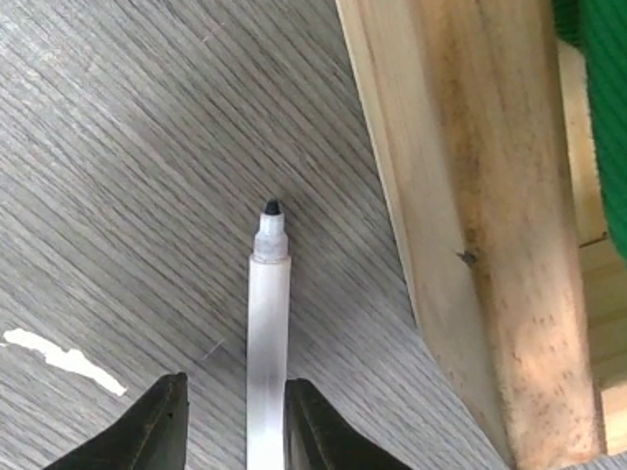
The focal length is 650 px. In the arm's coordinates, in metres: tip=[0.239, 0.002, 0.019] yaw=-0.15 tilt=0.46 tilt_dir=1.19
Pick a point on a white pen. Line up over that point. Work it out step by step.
White pen: at (269, 265)
Where the gripper would land: (229, 366)
Gap right in the image ≈ 0.008 m
Gap up in the image ≈ 0.029 m
Image right, in the arm's axes = (cos(yaw), sin(yaw)) = (cos(-0.15), sin(-0.15)) = (0.989, -0.149)
Image up, in the arm's axes = (-sin(yaw), cos(yaw)) = (0.149, 0.989)
Move = gap right × image right + gap up × image up = 0.008 × (0.989, -0.149) + 0.029 × (0.149, 0.989) = (0.012, 0.027) m
Goal = tip + move = (0.239, 0.002) + (0.012, 0.027) = (0.251, 0.029) m
Length of the move = √(0.012² + 0.027²) = 0.030 m
Already lined up (within 0.02 m)? 0.030 ≥ 0.02, so no
